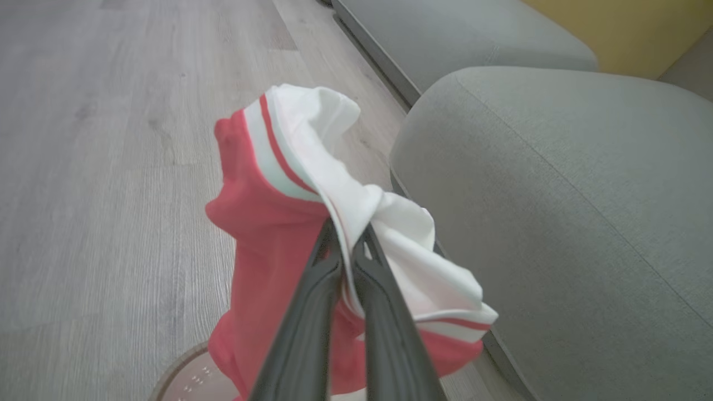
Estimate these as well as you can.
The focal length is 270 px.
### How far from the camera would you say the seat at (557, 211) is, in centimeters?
About 32.0 centimeters

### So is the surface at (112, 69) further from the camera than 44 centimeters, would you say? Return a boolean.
True

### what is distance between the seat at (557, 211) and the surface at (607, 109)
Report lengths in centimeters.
About 24.5 centimeters

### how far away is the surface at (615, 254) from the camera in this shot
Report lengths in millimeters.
About 283 millimeters

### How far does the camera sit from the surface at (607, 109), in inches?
About 16.4 inches

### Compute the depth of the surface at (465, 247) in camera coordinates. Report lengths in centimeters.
About 43.3 centimeters

